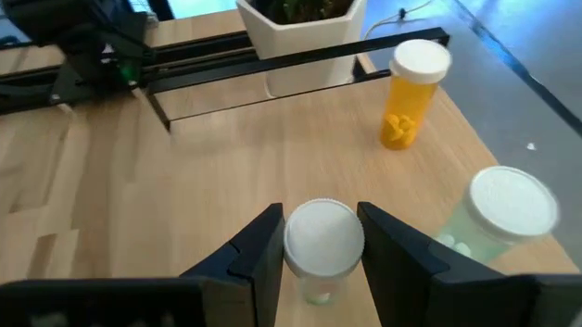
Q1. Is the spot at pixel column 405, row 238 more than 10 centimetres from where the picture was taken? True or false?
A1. False.

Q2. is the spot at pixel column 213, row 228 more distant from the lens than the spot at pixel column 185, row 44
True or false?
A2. False.

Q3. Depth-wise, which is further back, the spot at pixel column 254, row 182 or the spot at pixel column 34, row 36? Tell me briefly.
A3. The spot at pixel column 34, row 36 is deeper.

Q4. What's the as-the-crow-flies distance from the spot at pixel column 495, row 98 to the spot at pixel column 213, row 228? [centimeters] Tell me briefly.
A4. Roughly 180.0 centimetres.

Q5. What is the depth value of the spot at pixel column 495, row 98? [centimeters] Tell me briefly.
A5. It's roughly 153.4 centimetres from the lens.

